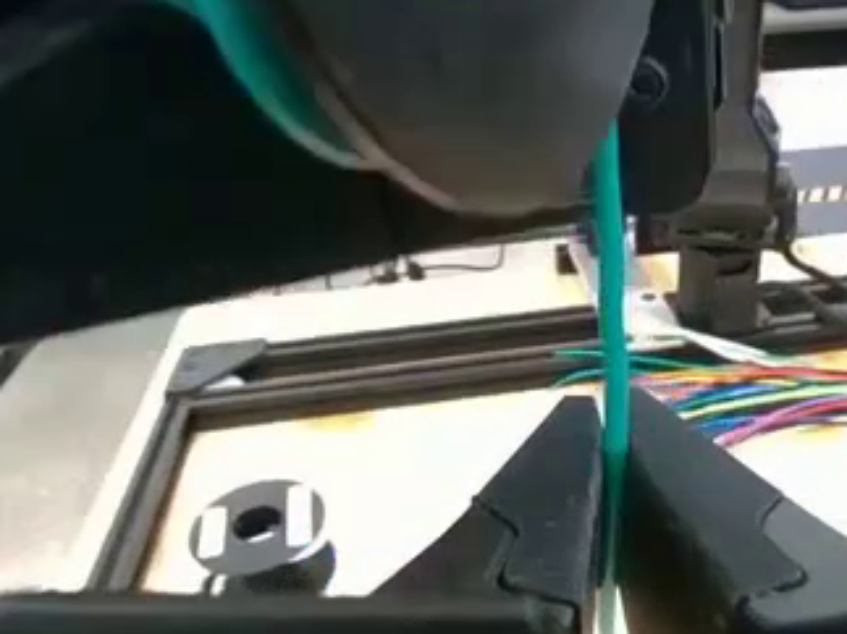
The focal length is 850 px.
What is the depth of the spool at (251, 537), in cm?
43.8
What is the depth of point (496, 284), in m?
0.701
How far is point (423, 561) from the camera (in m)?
0.064
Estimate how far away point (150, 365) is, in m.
2.066
